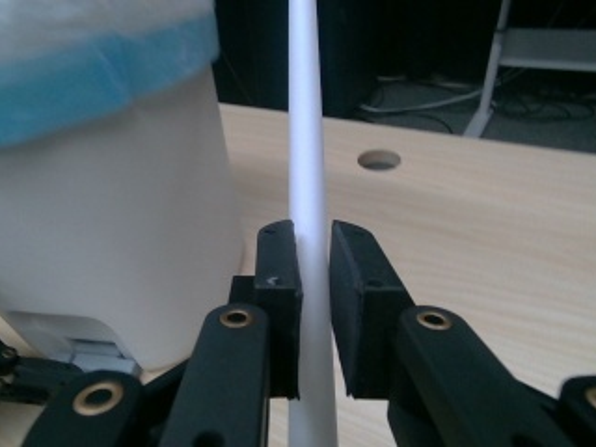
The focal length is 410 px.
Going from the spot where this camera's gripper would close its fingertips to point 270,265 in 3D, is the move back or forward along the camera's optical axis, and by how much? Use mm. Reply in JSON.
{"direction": "back", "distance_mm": 33}

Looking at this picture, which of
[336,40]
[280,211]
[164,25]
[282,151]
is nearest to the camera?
[164,25]

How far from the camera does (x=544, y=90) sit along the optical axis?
1997 mm

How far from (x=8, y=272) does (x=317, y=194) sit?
0.190 metres

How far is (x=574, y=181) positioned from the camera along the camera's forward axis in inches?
16.17

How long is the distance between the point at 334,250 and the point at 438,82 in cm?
235.9

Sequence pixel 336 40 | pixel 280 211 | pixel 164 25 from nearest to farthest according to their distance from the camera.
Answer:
1. pixel 164 25
2. pixel 280 211
3. pixel 336 40

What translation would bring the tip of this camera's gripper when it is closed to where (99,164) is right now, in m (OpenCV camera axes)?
(-0.093, -0.034, 0.068)

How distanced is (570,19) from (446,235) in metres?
1.866

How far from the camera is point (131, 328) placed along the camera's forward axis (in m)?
0.252

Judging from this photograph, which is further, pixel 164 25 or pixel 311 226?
pixel 164 25

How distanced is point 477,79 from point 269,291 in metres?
2.337

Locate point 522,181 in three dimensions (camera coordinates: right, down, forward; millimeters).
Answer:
(224, -42, 418)

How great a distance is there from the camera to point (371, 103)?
2124mm

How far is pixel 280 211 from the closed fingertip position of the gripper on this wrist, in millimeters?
304

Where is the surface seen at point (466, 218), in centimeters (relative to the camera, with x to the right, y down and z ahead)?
(15.4, -0.4, 38.2)

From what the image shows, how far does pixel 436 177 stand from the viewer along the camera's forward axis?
0.435m

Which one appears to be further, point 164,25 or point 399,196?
point 399,196

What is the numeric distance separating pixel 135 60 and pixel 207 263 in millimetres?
148

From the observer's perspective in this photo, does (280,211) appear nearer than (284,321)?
No

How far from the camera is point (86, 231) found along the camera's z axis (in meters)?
0.198

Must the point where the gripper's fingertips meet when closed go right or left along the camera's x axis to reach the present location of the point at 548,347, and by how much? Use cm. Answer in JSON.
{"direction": "right", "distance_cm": 16.3}

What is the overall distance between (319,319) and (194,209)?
0.587 ft

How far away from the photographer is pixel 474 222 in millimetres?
377

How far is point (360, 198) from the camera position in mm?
420

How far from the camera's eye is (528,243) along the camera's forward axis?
35.1 cm

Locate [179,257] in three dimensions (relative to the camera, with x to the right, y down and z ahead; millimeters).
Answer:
(-75, 22, 251)
